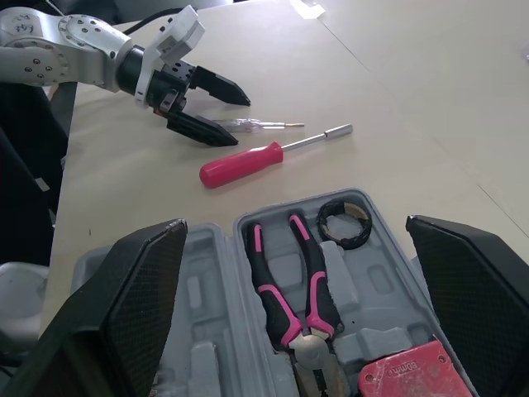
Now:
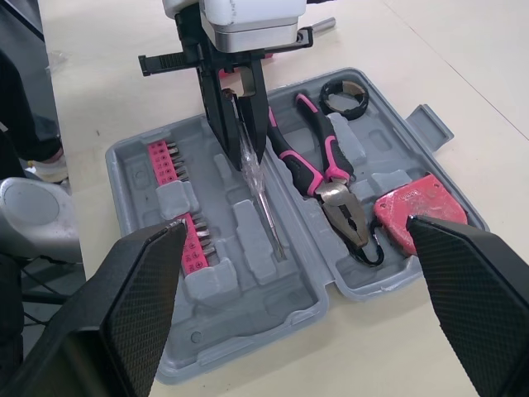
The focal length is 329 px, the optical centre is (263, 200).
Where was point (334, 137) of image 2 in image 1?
[323, 273]
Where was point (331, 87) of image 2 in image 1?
[330, 208]
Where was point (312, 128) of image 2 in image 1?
[303, 255]
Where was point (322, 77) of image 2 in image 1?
[322, 196]
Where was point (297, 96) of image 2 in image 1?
[291, 216]
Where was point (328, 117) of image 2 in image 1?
[321, 246]
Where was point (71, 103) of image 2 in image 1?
[72, 195]
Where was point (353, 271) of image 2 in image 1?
out of view
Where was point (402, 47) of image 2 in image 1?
[420, 163]
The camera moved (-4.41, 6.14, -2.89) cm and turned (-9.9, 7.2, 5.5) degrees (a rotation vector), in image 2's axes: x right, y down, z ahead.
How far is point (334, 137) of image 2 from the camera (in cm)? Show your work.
In image 1: (323, 273)
Lens distortion: small
With the camera's turn undone = (323, 273) rotated by (9.9, -7.2, -5.5) degrees = (284, 210)
Disparity in y = 210 - 137 = 73 px
Pixels from centre = 210 - 200 = 10 px
Depth = (focal length * move down - pixels from centre * move ahead) / disparity = (329 * 6.14 - 10 * (-2.89)) / 73 = (2020.06 - (-28.9)) / 73 = 2048.96 / 73 = 28.1 cm
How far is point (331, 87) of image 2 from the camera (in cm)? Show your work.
In image 1: (330, 208)
Lens distortion: small
With the camera's turn undone = (330, 208) rotated by (9.9, -7.2, -5.5) degrees = (286, 147)
Disparity in y = 147 - 87 = 60 px
Pixels from centre = 147 - 200 = -53 px
Depth = (focal length * move down - pixels from centre * move ahead) / disparity = (329 * 6.14 - (-53) * (-2.89)) / 60 = (2020.06 - 153.17) / 60 = 1866.89 / 60 = 31.1 cm
